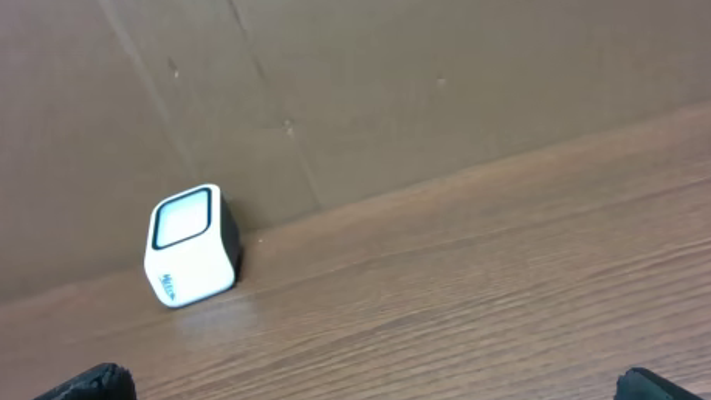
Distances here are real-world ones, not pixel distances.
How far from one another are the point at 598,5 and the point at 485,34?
0.122 m

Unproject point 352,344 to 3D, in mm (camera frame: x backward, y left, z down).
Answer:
(-405, 2, 117)

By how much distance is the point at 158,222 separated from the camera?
1.959 ft

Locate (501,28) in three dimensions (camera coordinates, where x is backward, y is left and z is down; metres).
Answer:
(-0.548, -0.161, -0.188)

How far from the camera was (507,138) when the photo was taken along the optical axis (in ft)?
1.970

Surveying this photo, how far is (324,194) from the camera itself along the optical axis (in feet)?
2.169

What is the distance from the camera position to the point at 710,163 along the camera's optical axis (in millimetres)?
448

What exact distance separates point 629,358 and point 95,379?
0.309 m

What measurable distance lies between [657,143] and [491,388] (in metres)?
0.352

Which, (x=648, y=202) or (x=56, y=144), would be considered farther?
(x=56, y=144)

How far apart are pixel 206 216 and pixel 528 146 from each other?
389mm

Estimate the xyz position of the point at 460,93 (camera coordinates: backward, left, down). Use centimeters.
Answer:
(-58.4, -12.4, -12.4)

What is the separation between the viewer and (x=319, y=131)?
24.56 inches

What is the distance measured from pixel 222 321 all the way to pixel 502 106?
15.43 inches

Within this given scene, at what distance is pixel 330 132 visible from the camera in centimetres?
62.3

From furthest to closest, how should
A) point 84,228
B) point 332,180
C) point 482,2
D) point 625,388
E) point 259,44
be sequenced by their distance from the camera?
point 84,228 → point 332,180 → point 259,44 → point 482,2 → point 625,388

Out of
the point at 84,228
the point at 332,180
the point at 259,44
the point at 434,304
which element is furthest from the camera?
the point at 84,228

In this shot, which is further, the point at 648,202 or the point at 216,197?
the point at 216,197

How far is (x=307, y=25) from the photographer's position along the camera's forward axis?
0.570 m

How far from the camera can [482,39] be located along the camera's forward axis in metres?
0.555

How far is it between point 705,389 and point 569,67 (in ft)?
1.282

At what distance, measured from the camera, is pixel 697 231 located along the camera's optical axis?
375 mm
